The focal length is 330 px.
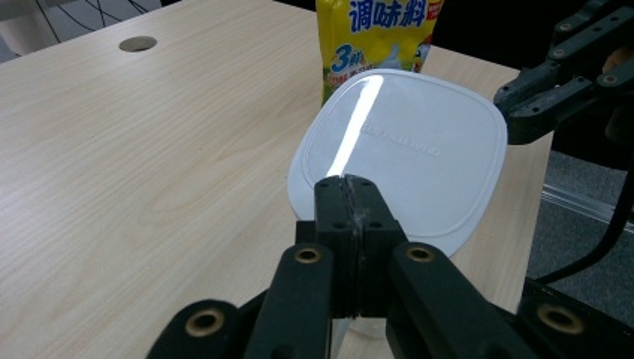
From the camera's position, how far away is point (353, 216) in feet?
0.28

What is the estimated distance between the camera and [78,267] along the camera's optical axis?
0.719 ft

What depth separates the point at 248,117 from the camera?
0.34 metres

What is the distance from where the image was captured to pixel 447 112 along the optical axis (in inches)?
4.84

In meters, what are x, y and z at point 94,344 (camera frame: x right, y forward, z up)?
(-0.130, 0.188, -0.096)

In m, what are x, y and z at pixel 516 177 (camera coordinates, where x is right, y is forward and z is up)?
(0.184, 0.298, 0.002)

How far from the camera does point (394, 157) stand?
0.393ft

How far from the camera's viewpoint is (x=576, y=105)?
0.17 meters

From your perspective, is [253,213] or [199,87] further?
[199,87]

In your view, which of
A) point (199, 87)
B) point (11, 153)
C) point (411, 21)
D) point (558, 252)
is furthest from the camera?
point (558, 252)

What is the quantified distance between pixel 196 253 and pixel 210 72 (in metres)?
0.25

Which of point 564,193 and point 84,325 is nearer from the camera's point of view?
point 84,325

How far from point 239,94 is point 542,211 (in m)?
1.03

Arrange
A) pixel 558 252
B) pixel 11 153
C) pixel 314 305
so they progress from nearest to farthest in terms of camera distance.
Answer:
1. pixel 314 305
2. pixel 11 153
3. pixel 558 252

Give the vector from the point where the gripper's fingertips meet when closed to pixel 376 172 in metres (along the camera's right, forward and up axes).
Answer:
(0.012, 0.005, 0.010)

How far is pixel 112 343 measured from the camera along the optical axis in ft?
0.62

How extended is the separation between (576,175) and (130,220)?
1.32m

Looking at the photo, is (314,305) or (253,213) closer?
(314,305)

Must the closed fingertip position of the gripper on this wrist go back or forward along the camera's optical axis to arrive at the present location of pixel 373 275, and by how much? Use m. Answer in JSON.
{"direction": "back", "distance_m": 0.034}

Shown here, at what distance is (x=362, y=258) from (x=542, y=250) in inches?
41.57

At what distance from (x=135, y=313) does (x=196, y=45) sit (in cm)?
37.0

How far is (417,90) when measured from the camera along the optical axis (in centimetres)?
13.1

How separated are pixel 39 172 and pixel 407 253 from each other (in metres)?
0.33

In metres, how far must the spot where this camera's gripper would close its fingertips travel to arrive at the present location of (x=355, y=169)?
0.01

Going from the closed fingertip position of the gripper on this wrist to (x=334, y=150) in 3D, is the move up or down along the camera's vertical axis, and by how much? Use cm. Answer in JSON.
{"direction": "up", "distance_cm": 1.9}

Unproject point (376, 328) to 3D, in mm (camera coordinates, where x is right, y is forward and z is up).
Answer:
(35, 193, -89)

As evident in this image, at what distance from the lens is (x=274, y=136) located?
1.050 ft
